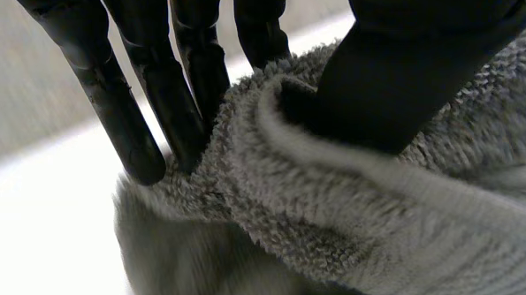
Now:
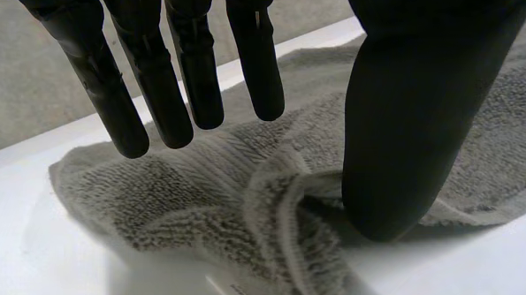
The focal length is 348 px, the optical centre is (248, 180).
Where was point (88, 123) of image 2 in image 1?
[70, 143]
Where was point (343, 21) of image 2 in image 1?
[314, 30]
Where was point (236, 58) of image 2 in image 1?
hidden
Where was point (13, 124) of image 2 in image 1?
out of view
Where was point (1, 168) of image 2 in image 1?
out of view
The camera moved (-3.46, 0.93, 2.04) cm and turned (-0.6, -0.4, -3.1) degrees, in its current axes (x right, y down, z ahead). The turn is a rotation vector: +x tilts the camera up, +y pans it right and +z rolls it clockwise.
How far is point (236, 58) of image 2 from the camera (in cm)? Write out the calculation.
In image 1: hidden, so can't triangulate
Estimated depth ~ 68.9 cm
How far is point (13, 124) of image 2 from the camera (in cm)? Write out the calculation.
In image 1: out of view, so can't triangulate
Estimated depth ~ 59.0 cm
